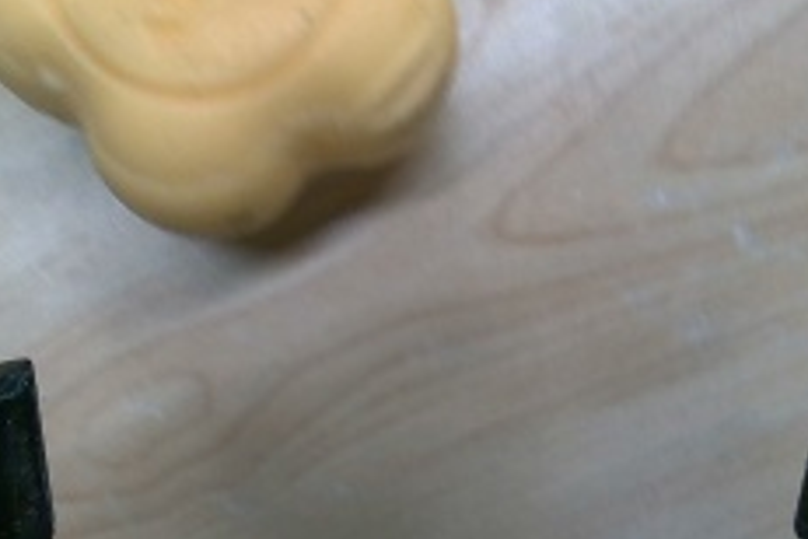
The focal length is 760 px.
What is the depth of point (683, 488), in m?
0.12
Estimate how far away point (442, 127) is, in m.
0.12
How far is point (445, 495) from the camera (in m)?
0.13
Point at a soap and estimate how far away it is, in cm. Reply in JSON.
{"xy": [243, 71], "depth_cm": 9.0}
